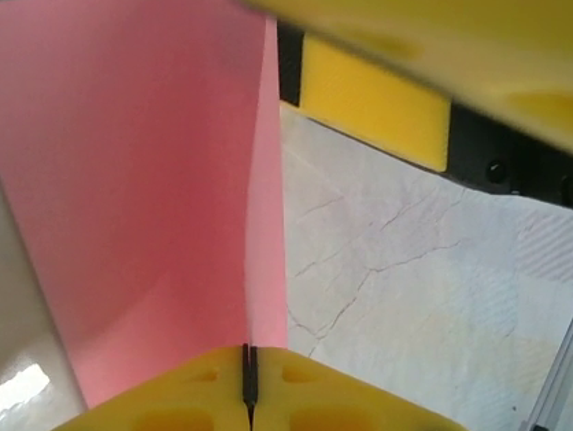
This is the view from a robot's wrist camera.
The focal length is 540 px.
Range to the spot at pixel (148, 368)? 11.9 centimetres.
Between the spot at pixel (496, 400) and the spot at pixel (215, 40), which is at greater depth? The spot at pixel (496, 400).
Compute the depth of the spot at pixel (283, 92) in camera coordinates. 12.4 centimetres.
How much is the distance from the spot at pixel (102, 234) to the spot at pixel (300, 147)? 6.8 centimetres.
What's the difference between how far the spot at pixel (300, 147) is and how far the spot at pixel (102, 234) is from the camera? 5.0 centimetres.
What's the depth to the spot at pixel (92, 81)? 9.6 centimetres.
